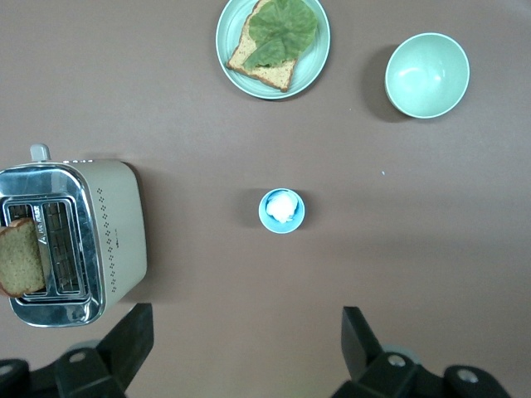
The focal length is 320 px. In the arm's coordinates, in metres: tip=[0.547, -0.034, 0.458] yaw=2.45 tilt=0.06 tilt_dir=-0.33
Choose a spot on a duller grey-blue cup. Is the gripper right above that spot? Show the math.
Duller grey-blue cup: pixel (282, 210)
Going straight down, the gripper lands at: (275, 211)
Offset right in the picture ≈ 0.014 m
Offset up in the picture ≈ 0.004 m
Picture right, in the arm's axes = (cos(yaw), sin(yaw)) = (cos(2.45), sin(2.45)) = (-0.770, 0.638)
Picture up, in the arm's axes = (-sin(yaw), cos(yaw)) = (-0.638, -0.770)
Move = offset right · picture right + offset up · picture up = 0.014 · (-0.770, 0.638) + 0.004 · (-0.638, -0.770) = (-0.013, 0.006) m
Target = tip + move = (0.547, -0.034) + (-0.013, 0.006) = (0.534, -0.028) m
Length of the move = √((-0.013)² + 0.006²) = 0.014 m
Lined up (within 0.02 m)? 0.014 < 0.02, so yes
